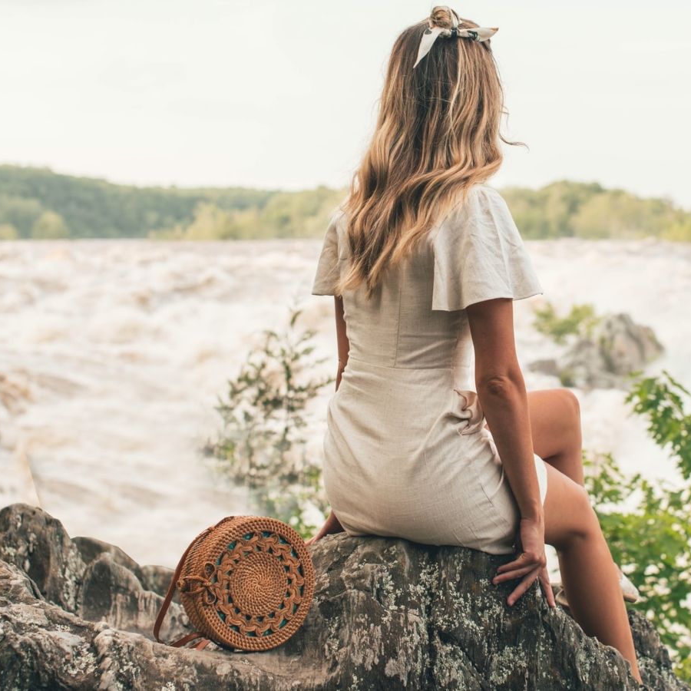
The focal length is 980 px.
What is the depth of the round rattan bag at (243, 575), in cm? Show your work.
Edges: (168, 588), (315, 587)
True size ≈ 23.5 cm
Size in the image = √((315 - 168)² + (588 - 587)²) = 147 px
Depth = focal length · true size / size in the image = 980 · 23.5 / 147 = 156.7 cm
